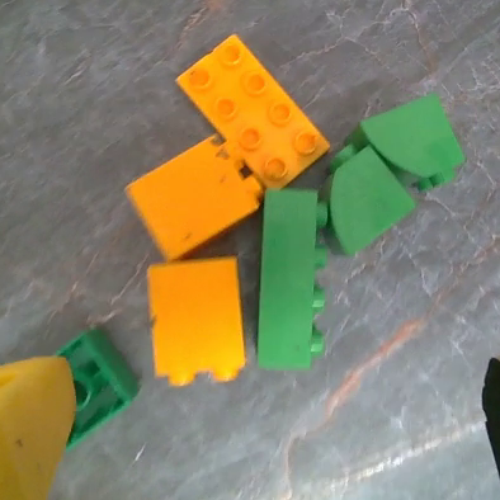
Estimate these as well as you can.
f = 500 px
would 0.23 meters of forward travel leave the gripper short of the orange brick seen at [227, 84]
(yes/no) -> No
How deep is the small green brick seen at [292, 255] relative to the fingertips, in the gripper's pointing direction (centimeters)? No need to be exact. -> Still 8 centimeters.
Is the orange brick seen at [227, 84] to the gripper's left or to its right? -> Left, judging by the image.
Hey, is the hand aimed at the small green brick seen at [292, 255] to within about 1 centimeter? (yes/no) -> No
